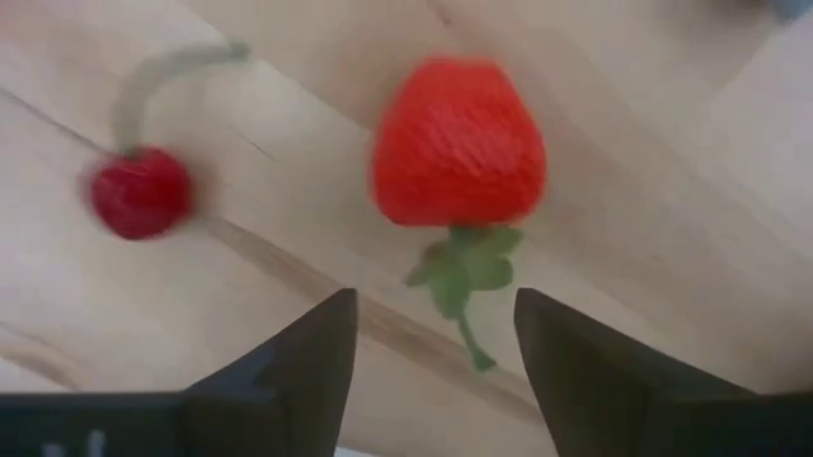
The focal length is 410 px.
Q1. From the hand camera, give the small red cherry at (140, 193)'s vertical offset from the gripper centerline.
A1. Up: 3 centimetres.

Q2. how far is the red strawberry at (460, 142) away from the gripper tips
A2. About 4 centimetres.

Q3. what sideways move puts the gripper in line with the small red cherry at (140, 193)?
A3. Left: 8 centimetres.

